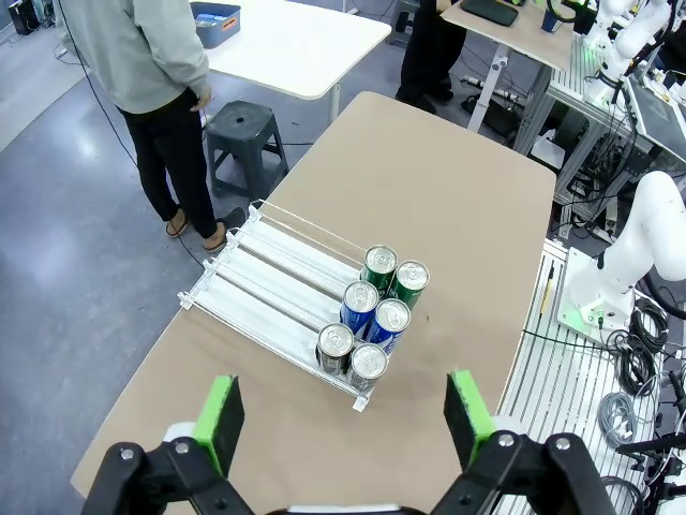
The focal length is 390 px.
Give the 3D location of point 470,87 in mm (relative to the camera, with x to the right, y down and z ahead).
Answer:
(956, -1316, 2633)

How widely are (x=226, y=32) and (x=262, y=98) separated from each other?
1269 mm

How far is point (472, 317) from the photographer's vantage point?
71.3 cm

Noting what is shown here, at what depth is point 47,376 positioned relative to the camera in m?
1.36

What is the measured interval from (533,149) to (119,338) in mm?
2307

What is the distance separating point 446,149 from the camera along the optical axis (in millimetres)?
937

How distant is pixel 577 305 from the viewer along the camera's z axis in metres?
0.87

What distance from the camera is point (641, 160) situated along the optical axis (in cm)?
143.3

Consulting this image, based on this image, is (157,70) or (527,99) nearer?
(157,70)

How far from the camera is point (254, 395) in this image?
611 millimetres

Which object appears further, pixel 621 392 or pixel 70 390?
pixel 70 390

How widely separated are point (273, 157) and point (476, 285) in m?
1.61

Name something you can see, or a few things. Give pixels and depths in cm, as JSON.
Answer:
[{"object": "stool", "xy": [244, 128], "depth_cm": 160.7}]

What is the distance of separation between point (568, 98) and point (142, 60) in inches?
65.99

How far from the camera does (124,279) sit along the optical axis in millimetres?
1653

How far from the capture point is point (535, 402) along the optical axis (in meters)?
0.76

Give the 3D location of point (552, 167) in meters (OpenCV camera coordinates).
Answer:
(1.147, -0.510, 1.875)

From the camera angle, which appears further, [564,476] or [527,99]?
[527,99]
